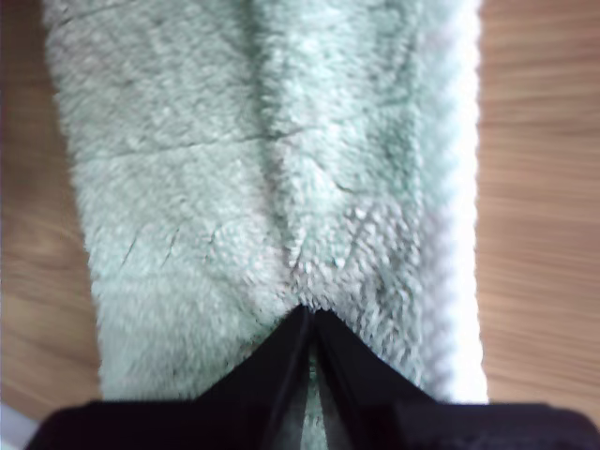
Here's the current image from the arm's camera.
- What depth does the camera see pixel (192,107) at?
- 0.129 meters.
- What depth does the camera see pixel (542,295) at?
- 0.103 meters.
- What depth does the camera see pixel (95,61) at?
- 0.139 meters.
